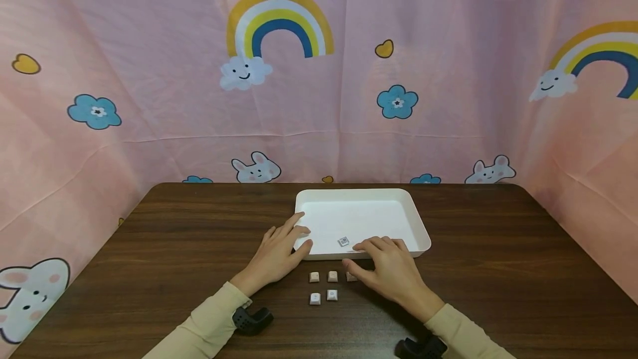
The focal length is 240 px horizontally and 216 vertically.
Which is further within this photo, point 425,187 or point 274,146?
point 425,187

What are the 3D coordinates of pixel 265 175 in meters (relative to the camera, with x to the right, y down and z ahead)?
(-0.169, -0.008, 0.640)

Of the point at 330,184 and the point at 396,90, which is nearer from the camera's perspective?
the point at 396,90

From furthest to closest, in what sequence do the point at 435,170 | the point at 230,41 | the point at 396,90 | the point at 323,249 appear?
the point at 435,170 > the point at 323,249 > the point at 396,90 > the point at 230,41

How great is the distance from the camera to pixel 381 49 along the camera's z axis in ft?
1.435

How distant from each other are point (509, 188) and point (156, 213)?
91.1cm

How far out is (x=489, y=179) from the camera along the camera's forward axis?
0.666 metres

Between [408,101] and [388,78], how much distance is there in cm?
6.9

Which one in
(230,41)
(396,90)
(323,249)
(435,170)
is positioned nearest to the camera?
(230,41)

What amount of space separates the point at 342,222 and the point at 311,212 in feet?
0.256

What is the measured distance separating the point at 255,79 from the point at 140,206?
0.448 m

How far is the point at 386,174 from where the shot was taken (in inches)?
25.41

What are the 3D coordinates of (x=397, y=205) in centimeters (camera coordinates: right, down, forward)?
(16.5, 7.2, 57.0)

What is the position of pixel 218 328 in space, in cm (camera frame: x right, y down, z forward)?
(-15.1, 23.0, 33.1)

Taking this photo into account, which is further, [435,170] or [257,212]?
[435,170]

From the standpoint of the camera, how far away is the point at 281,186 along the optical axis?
0.647m

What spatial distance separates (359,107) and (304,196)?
0.250 m

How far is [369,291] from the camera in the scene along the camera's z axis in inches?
16.91

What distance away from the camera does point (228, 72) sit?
0.450m

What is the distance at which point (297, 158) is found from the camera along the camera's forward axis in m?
0.596

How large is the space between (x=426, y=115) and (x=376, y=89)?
133 millimetres

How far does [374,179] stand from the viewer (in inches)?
25.79

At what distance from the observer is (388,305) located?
1.342 feet
